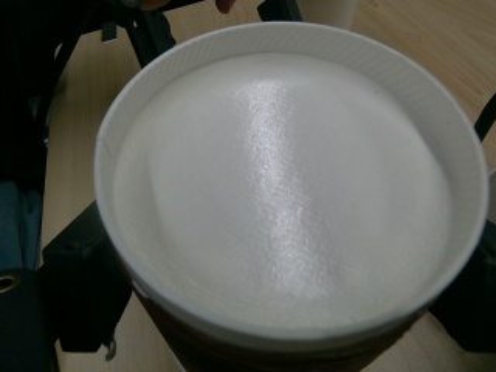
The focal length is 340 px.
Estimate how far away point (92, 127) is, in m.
0.347
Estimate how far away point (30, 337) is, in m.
0.053
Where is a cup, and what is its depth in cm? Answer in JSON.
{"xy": [293, 189], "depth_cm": 8.4}
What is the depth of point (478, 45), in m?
0.344
